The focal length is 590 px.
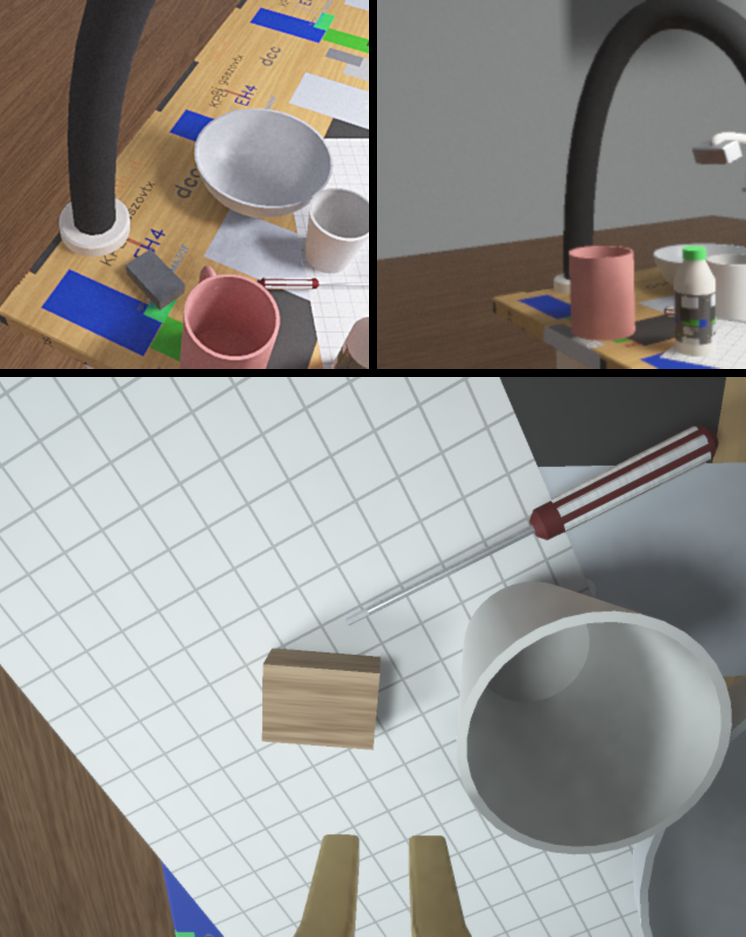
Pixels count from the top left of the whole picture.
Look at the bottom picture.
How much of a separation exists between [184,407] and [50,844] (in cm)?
121.0

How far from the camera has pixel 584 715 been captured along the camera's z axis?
0.766 ft

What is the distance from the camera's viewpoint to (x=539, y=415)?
0.220 m

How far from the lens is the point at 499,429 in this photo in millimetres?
221

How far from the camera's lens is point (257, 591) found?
0.809 ft

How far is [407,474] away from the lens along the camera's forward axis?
22.8 centimetres

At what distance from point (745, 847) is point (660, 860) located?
2.15 inches

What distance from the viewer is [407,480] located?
9.01 inches

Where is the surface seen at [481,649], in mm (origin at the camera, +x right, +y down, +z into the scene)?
(35, -2, 185)

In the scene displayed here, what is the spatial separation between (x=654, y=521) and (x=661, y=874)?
6.10 inches

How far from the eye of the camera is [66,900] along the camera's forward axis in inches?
48.55

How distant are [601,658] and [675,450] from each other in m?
0.081

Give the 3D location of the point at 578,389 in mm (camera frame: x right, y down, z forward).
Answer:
(77, -100, 216)

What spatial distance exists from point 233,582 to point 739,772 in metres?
0.242

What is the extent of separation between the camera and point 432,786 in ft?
0.909

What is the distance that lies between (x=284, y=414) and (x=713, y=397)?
0.526 ft

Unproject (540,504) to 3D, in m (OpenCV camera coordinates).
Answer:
(0.066, -0.060, 0.231)

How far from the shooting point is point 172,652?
0.844 feet
